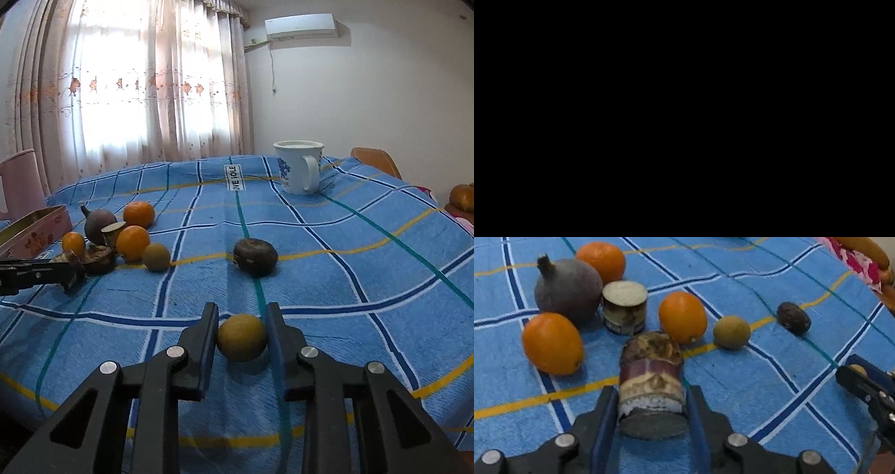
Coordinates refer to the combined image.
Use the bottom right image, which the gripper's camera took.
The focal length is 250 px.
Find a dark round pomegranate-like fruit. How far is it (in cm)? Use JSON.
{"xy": [568, 291], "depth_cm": 15.6}
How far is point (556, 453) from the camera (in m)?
0.070
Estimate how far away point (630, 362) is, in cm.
13.4
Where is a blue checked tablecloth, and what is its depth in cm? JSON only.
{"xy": [495, 246], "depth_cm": 25.5}
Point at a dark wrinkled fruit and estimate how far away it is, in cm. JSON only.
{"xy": [793, 317], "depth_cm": 21.8}
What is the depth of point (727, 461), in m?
0.071
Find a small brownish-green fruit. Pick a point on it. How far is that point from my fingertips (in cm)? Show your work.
Where the fingertips would meet: pixel (651, 395), depth ≈ 13.1 cm
Small brownish-green fruit: pixel (731, 332), depth ≈ 18.3 cm
Forward = object depth − fingertip depth = 18.3 − 13.1 = 5.2 cm
Right of the fingertips ≈ 6.1 cm
Down from the fingertips ≈ -3.3 cm
Total distance = √(forward² + right² + down²) = √(5.2² + 6.1² + (-3.3)²) = 8.7 cm
